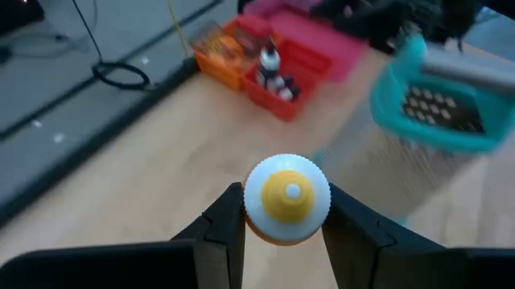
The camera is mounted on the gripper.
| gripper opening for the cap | 2.8 cm |
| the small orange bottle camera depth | 7.5 cm |
